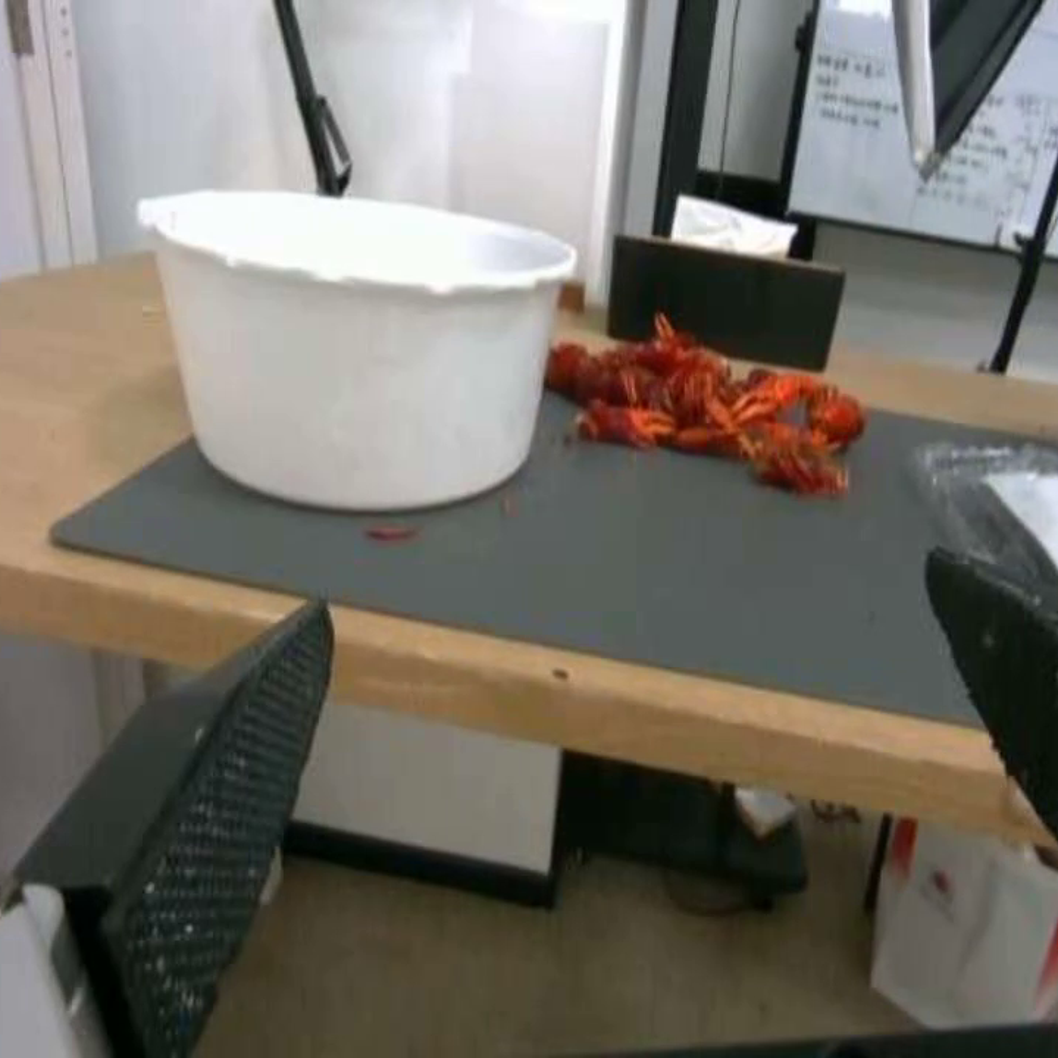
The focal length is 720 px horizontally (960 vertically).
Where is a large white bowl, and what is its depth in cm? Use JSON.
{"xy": [362, 340], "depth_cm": 30.1}
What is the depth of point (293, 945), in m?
1.075
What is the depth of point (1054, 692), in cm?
9.0
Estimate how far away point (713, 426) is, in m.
0.473
